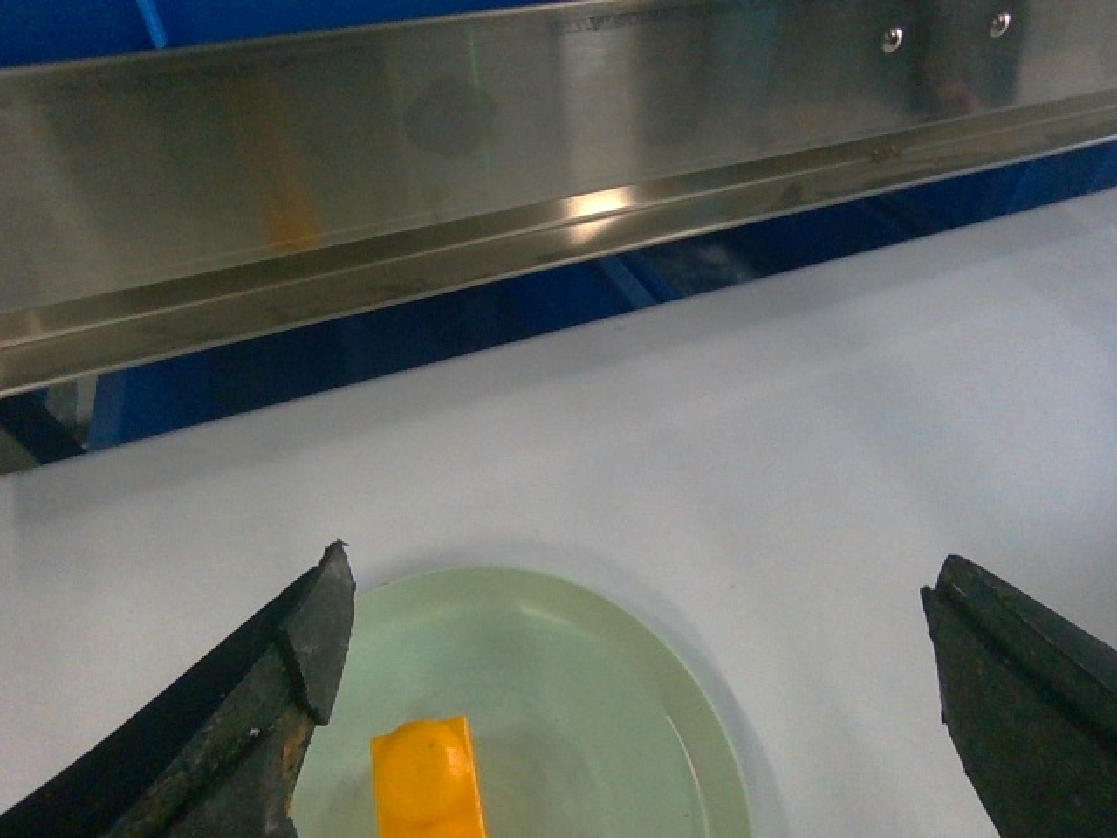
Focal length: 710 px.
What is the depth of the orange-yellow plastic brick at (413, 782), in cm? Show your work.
Actual size ≈ 2.8 cm
Endpoints: (375, 786), (477, 776)
Apparent size = √((477 - 375)² + (786 - 776)²) = 102 px
Depth = focal length × actual size / apparent size = 710 × 2.8 / 102 = 19.5 cm
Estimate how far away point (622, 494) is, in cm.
32.3
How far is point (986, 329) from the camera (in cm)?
40.5
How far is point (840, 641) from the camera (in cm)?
28.7
